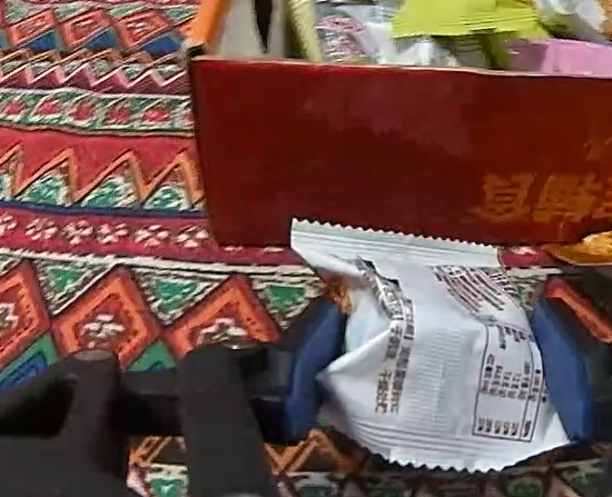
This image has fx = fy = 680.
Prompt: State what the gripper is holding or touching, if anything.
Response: The gripper is holding a white packet with printed text between its blue-tipped fingers.

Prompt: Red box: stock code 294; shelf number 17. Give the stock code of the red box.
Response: 294

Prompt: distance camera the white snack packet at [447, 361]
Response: 12.7cm

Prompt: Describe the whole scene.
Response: A gripper with black arms and blue pads holds a white printed packet in front of an open red box. The box contains several colourful packets and has gold-orange lettering on its front. Everything is set on a brightly patterned cloth with zigzags and diamonds in red, orange, green, white and blue.

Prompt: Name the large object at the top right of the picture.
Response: A red box with packets inside

